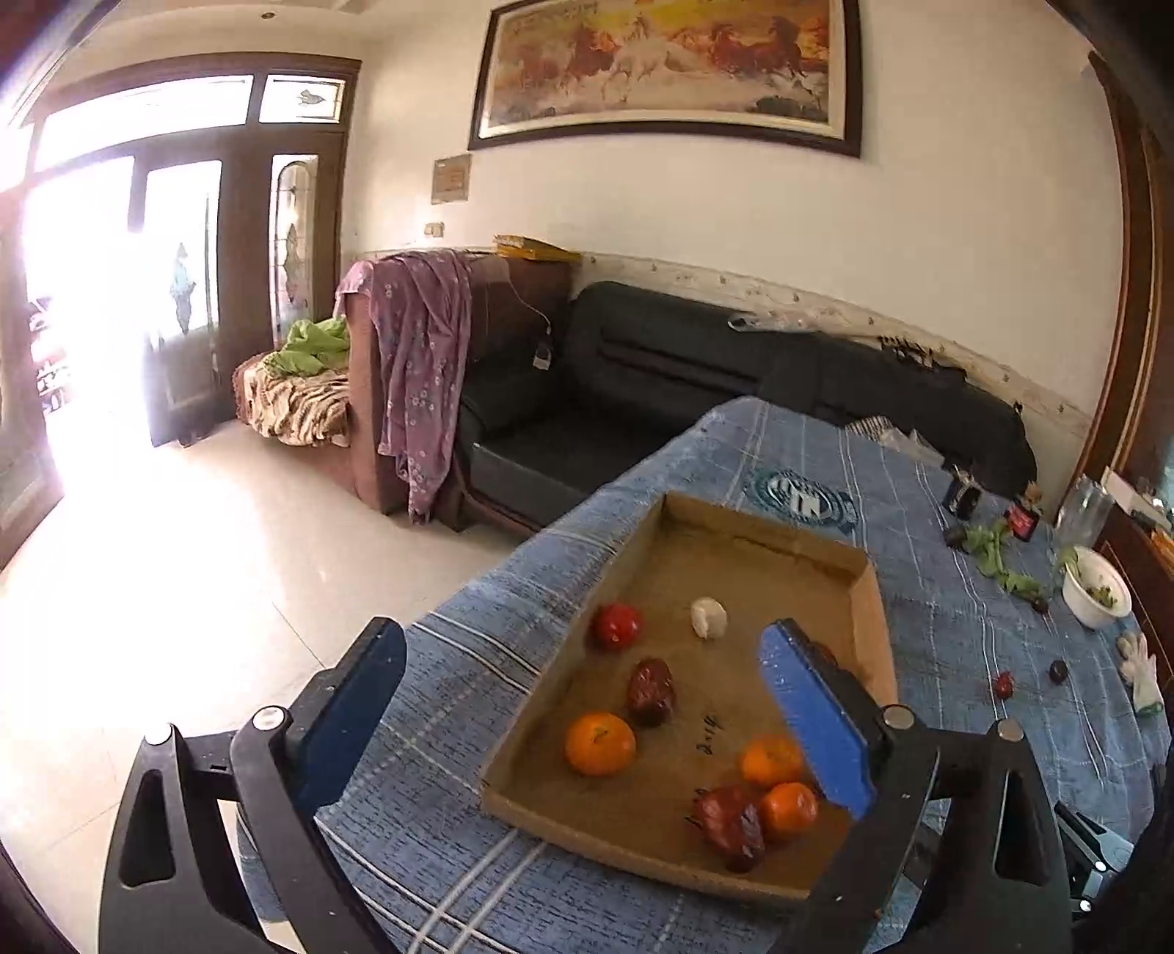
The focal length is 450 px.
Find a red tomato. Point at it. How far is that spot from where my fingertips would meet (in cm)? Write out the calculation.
Where the fingertips would meet: pixel (583, 610), depth ≈ 13.1 cm
Red tomato: pixel (617, 624), depth ≈ 27.1 cm
Forward = object depth - fingertip depth = 27.1 - 13.1 = 14.0 cm
Right of the fingertips ≈ 2.1 cm
Down from the fingertips ≈ 4.6 cm
Distance = √(forward² + right² + down²) = √(14.0² + 2.1² + 4.6²) = 14.9 cm
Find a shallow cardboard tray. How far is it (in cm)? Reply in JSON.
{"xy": [768, 571], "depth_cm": 36.6}
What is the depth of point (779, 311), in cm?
138.0
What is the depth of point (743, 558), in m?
0.38
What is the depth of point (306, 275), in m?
2.48
